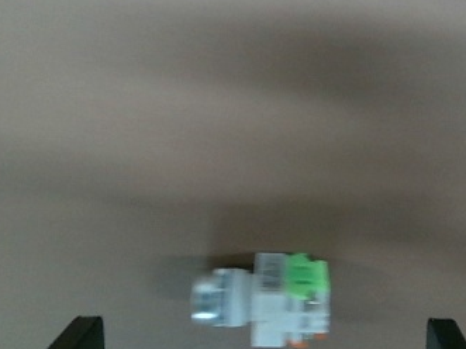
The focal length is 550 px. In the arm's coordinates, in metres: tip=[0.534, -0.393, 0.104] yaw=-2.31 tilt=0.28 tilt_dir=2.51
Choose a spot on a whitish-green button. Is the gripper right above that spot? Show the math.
Whitish-green button: pixel (262, 299)
Spot straight below the gripper: (272, 169)
Error right in the image ~ -0.007 m
Error up in the image ~ -0.051 m
Image right, in the arm's axes = (cos(yaw), sin(yaw)) = (cos(-2.31), sin(-2.31)) = (-0.674, -0.739)
Image up, in the arm's axes = (-sin(yaw), cos(yaw)) = (0.739, -0.674)
Move = error right * image right + error up * image up = -0.007 * (-0.674, -0.739) + (-0.051) * (0.739, -0.674) = (-0.033, 0.040) m
New position = tip + move = (0.534, -0.393) + (-0.033, 0.040) = (0.501, -0.353) m
Distance to move = sqrt((-0.033)**2 + 0.040**2) = 0.052 m
Lined up (within 0.02 m)? 0.052 >= 0.02, so no
